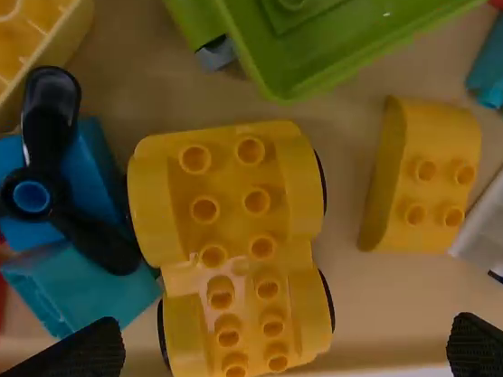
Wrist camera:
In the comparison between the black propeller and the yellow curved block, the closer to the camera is the black propeller.
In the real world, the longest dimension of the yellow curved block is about 5.9 centimetres.
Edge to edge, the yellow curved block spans 3.7 centimetres.
